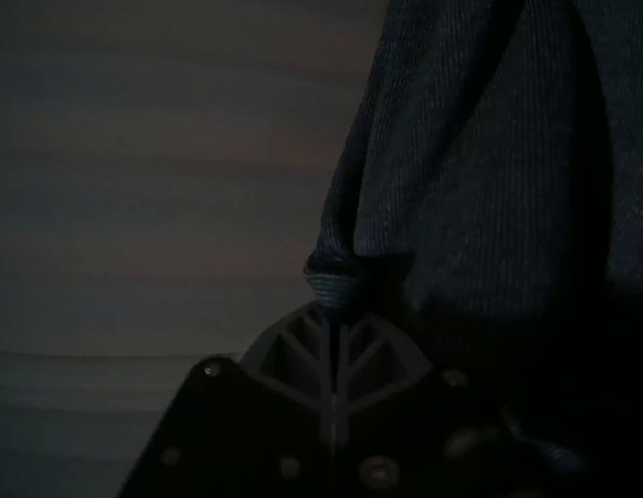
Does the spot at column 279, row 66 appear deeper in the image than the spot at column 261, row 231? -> No
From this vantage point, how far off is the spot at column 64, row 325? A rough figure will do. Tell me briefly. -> 0.71m or so.
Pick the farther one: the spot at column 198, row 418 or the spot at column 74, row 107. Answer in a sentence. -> The spot at column 74, row 107 lies farther out.
